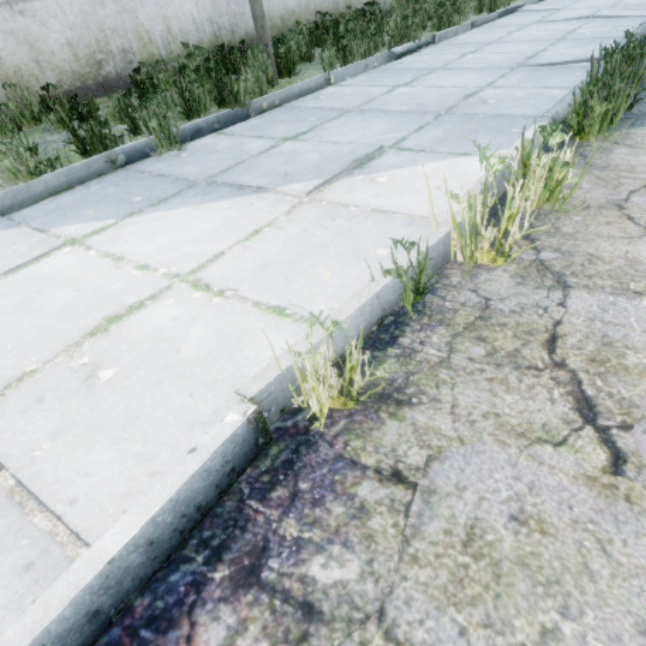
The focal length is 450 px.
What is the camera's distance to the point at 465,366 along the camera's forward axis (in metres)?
1.48

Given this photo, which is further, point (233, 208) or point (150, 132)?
point (150, 132)

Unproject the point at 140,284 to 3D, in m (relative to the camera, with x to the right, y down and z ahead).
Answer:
(-0.87, -0.19, 2.29)

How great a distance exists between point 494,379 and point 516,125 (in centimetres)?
283

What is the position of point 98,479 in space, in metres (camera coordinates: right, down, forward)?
(-0.64, 0.45, 1.39)

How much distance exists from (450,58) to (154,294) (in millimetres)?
5897

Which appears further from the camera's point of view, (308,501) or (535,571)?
(308,501)

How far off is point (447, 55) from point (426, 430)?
671 cm

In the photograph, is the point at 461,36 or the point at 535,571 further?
the point at 461,36

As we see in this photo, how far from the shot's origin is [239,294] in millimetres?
2070

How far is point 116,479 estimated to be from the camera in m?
1.38

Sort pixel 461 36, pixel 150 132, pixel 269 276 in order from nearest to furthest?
pixel 269 276 → pixel 150 132 → pixel 461 36

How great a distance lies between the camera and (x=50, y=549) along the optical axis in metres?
1.24

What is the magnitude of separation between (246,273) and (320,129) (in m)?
2.45

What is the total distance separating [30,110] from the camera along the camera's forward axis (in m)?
5.88

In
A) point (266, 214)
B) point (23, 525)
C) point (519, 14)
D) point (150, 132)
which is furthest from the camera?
point (519, 14)

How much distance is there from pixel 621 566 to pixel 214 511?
0.98m

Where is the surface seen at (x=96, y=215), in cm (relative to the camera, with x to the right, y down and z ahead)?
(-148, -72, 314)

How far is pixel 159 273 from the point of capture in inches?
92.5

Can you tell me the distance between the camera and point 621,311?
156cm

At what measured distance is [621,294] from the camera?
1632 millimetres

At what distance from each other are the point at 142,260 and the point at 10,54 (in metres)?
5.88

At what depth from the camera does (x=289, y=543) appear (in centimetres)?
113
